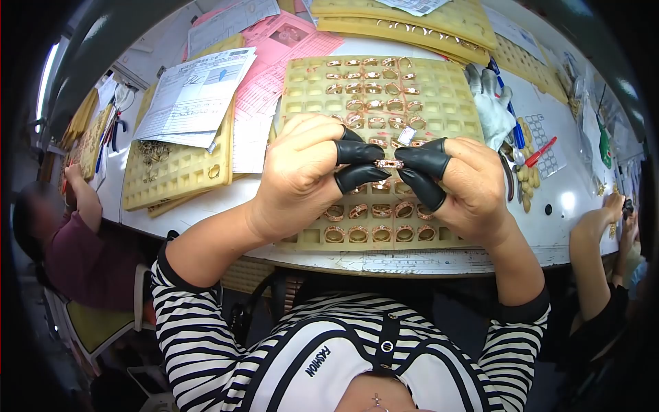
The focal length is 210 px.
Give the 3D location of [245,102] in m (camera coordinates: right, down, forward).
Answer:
(-0.114, -0.135, 0.233)

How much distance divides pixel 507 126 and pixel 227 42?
1.403 ft

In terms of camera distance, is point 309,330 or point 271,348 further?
point 309,330

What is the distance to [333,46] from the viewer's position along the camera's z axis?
0.26m

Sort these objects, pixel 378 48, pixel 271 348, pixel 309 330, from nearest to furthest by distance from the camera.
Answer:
pixel 271 348 < pixel 309 330 < pixel 378 48

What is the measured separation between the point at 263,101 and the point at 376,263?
0.799 ft

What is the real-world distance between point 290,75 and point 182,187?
20.4 cm

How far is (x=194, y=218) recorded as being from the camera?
260mm

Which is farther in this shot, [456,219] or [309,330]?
[309,330]

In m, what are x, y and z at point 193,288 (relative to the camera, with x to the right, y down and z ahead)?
(-0.179, 0.104, 0.211)

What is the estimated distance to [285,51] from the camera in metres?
0.26

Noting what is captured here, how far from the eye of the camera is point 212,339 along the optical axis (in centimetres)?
16.9

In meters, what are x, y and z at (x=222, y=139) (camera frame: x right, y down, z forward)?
(-0.127, -0.077, 0.210)

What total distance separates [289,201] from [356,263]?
0.12m

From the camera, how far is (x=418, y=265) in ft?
0.74

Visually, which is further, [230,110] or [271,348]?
[230,110]

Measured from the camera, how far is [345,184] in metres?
0.16

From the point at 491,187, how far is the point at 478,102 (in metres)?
0.20

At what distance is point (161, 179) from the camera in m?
0.22

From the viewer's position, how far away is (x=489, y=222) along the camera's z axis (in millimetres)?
124

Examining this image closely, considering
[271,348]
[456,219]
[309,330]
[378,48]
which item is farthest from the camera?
[378,48]

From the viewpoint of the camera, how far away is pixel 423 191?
0.15 metres

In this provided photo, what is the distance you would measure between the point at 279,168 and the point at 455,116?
0.723 ft
